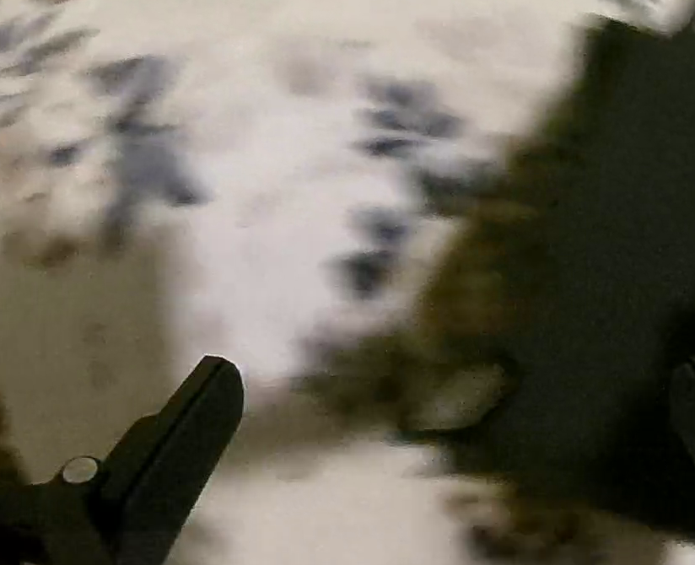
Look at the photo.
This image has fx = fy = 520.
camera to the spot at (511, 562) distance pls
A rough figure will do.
22 centimetres.
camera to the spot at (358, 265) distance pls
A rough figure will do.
24 centimetres.
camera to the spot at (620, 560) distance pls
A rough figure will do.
22 centimetres.
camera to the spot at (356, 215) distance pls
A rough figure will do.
24 centimetres.
